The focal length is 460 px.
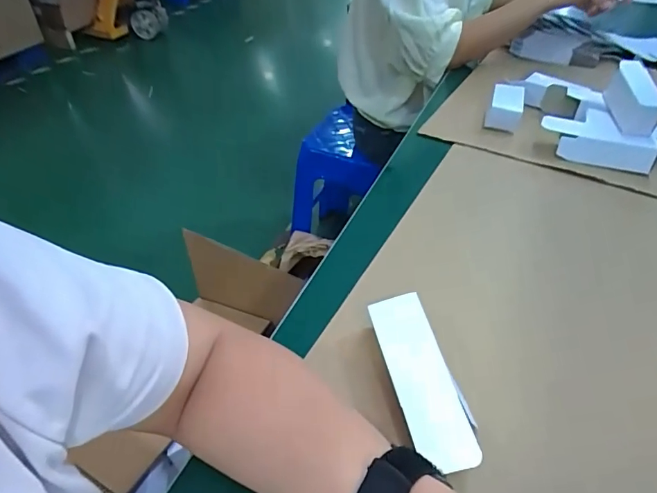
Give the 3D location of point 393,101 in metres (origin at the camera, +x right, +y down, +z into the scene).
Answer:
(0.137, -0.308, 0.966)

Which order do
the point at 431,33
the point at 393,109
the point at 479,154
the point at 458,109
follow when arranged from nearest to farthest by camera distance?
the point at 479,154 < the point at 458,109 < the point at 431,33 < the point at 393,109

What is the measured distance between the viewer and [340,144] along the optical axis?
1.170 metres

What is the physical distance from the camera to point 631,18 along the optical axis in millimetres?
1139

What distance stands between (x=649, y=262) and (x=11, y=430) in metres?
0.557

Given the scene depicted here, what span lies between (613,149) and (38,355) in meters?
0.631

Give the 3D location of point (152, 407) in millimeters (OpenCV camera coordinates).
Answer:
(-98, 90, 255)

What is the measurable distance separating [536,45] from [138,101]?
7.704 feet

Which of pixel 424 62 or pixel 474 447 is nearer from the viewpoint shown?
pixel 474 447

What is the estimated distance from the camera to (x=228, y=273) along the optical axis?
0.843 m

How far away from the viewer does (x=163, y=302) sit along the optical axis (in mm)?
265

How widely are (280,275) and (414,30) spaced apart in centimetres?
48.3

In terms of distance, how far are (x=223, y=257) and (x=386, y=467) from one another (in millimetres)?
652

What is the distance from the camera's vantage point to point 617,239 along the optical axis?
499 mm

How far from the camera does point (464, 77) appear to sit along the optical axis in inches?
31.78

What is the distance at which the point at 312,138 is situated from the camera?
1136 millimetres

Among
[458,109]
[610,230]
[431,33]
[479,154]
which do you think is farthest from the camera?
[431,33]

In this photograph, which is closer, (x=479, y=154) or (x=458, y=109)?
(x=479, y=154)

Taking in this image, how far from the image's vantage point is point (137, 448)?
27.11 inches

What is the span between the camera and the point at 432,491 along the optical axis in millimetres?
214

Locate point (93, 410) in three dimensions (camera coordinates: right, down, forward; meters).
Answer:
(-0.113, 0.079, 0.220)

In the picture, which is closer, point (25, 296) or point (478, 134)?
point (25, 296)

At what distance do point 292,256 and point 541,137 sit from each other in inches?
27.46
